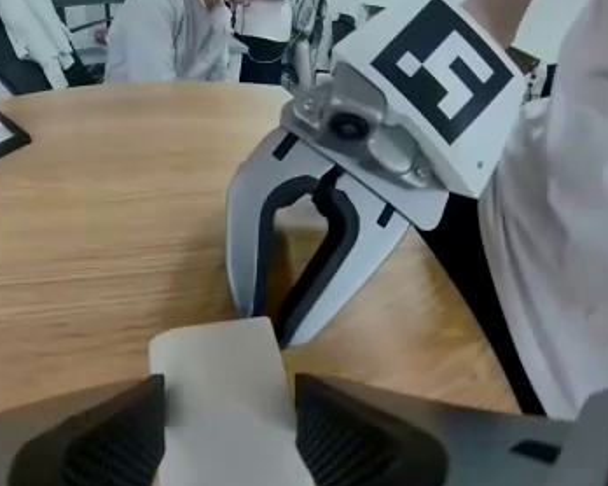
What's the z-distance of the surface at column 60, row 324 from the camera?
About 10.9 centimetres
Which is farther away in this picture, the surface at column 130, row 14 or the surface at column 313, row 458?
The surface at column 130, row 14
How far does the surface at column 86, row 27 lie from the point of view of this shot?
About 109.2 centimetres
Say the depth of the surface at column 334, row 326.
About 17.8 centimetres
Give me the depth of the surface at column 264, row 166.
About 13.0 centimetres
